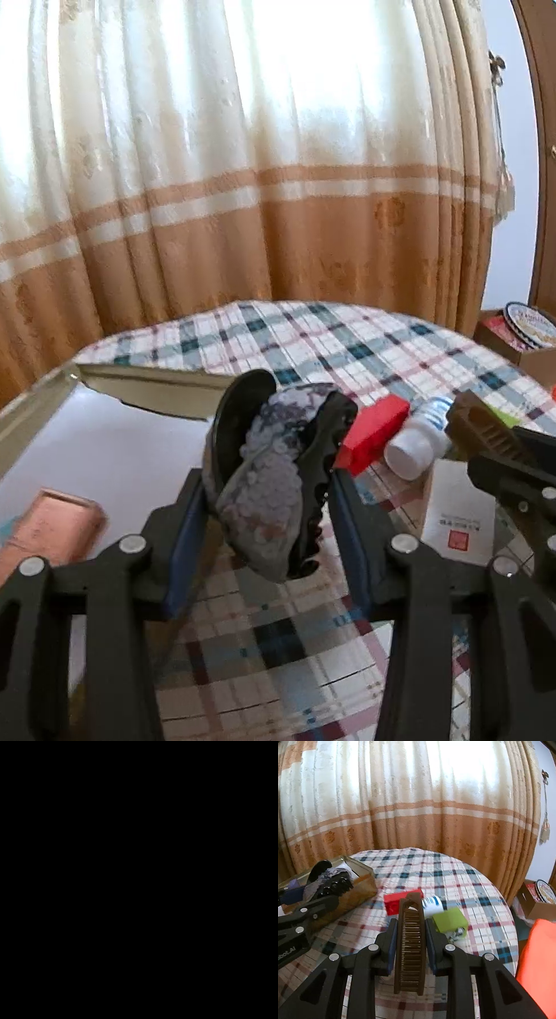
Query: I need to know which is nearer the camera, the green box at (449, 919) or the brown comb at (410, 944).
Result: The brown comb.
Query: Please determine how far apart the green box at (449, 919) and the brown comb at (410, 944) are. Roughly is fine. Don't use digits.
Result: Seven centimetres.
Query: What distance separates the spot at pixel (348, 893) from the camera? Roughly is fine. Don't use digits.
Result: Twenty centimetres.
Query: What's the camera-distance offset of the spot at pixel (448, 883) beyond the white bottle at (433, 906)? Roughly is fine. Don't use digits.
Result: Ten centimetres.
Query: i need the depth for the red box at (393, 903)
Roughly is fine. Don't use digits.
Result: Twenty centimetres.
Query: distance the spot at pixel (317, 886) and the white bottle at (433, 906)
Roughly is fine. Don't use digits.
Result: Fifteen centimetres.
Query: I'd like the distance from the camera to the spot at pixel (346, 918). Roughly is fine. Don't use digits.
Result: Twenty centimetres.
